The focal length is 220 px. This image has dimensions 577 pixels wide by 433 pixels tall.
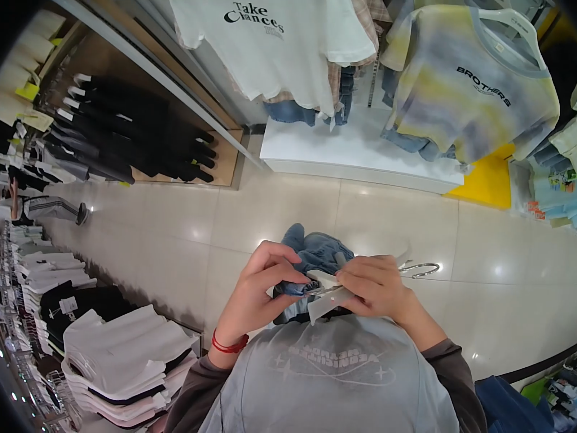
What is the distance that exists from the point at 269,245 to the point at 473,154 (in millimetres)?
648

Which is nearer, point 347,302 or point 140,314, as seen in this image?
point 347,302

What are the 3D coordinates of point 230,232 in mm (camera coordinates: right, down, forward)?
(-378, 100, 1406)

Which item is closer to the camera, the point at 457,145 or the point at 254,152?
the point at 457,145

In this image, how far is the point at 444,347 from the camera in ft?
0.798

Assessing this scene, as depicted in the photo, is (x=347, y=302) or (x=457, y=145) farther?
(x=457, y=145)

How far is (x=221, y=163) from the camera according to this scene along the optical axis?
1.364m

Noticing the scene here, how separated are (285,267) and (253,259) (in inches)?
1.50

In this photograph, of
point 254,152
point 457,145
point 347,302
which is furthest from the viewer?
point 254,152

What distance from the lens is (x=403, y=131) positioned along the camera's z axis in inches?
22.08

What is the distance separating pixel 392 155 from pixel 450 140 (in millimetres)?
463

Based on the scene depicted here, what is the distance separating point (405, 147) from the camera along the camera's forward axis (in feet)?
2.228

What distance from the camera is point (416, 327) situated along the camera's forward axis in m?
0.255

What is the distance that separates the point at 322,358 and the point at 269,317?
3.09 inches

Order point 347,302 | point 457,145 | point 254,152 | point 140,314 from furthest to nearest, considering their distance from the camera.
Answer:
1. point 254,152
2. point 140,314
3. point 457,145
4. point 347,302

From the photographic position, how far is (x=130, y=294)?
5.153 ft

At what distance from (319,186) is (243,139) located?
60.2 cm

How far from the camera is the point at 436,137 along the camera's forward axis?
512 mm

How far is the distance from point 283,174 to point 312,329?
1122 mm

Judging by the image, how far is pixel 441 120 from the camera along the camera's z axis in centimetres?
42.6

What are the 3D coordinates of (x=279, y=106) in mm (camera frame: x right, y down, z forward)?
(-36, -390, 720)

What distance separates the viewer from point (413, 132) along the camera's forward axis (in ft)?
1.815

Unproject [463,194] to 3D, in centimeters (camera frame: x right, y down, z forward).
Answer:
(113.4, -16.1, 111.4)
